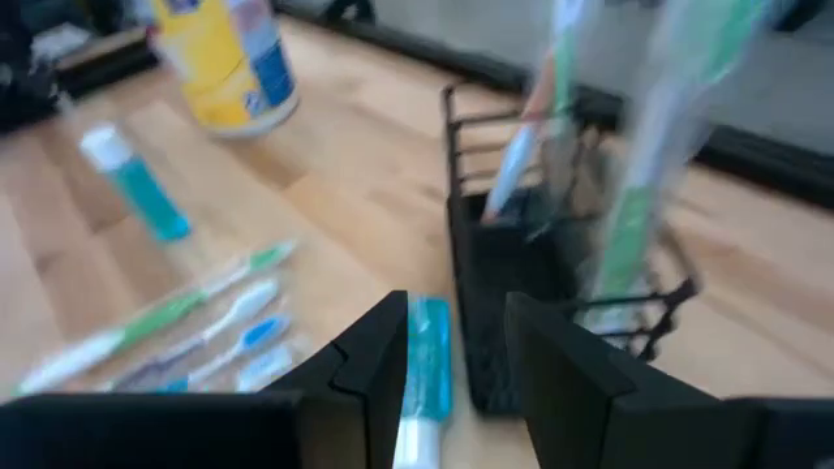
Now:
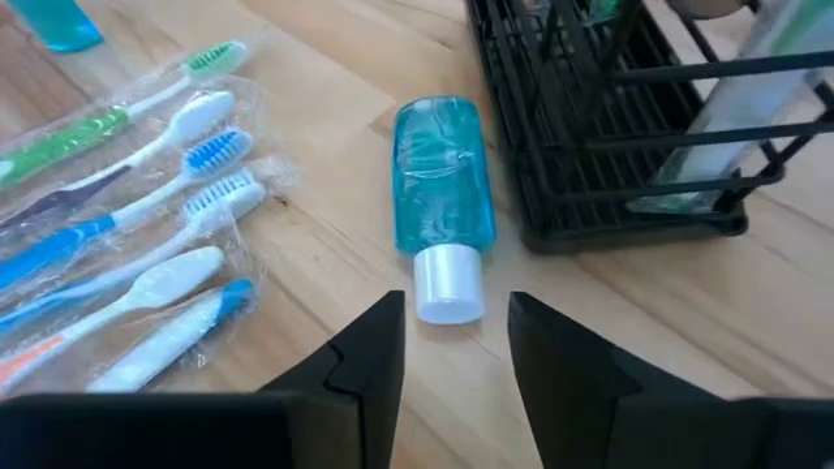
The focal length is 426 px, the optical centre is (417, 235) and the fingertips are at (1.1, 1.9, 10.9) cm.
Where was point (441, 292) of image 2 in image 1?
[408, 457]
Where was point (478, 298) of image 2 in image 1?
[435, 465]
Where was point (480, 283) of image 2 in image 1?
[436, 449]
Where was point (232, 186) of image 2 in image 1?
[272, 359]
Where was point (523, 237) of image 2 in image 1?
[472, 405]
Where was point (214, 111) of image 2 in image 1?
[263, 298]
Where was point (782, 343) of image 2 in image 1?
out of view
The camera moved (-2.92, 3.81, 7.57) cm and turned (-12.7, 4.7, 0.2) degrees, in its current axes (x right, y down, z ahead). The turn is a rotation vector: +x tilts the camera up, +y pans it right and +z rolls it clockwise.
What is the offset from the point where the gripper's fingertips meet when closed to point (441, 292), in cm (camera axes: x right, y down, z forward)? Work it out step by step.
Same point in image 1: (408, 457)
Lens distortion: small
Without the rotation = (408, 457) rotated by (12.7, -4.7, -0.2) degrees = (376, 349)
Parallax in x = 376 − 441 = -65 px
Pixels from centre = 376 − 417 = -41 px
Depth = (focal length × move right − pixels from centre × move ahead) ÷ parallax = (426 × (-2.92) − (-41) × 7.57) ÷ (-65) = (-1243.92 − (-310.37)) ÷ (-65) = -933.55 ÷ (-65) = 14.4 cm
Right of the camera = (x − centre x) × depth ÷ focal length = (441 − 417) × 14.4 ÷ 426 = 0.8 cm
Down from the camera = (y − centre y) × depth ÷ focal length = (292 − 235) × 14.4 ÷ 426 = 1.9 cm
From the fingertips = (right, down, depth) − fingertips = (0.8, 1.9, 14.4) − (1.1, 1.9, 10.9) = (-0.3, 0.0, 3.5) cm
Between the fingers? no
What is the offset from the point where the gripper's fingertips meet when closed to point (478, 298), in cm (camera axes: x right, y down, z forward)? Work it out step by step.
Same point in image 1: (435, 465)
Lens distortion: small
Without the rotation = (435, 465) rotated by (12.7, -4.7, -0.2) degrees = (400, 354)
Parallax in x = 400 − 478 = -78 px
Pixels from centre = 400 − 417 = -17 px
Depth = (focal length × move right − pixels from centre × move ahead) ÷ parallax = (426 × (-2.92) − (-17) × 7.57) ÷ (-78) = (-1243.92 − (-128.69)) ÷ (-78) = -1115.23 ÷ (-78) = 14.3 cm
Right of the camera = (x − centre x) × depth ÷ focal length = (478 − 417) × 14.3 ÷ 426 = 2.0 cm
Down from the camera = (y − centre y) × depth ÷ focal length = (298 − 235) × 14.3 ÷ 426 = 2.1 cm
From the fingertips = (right, down, depth) − fingertips = (2.0, 2.1, 14.3) − (1.1, 1.9, 10.9) = (0.9, 0.2, 3.4) cm
Between the fingers? no
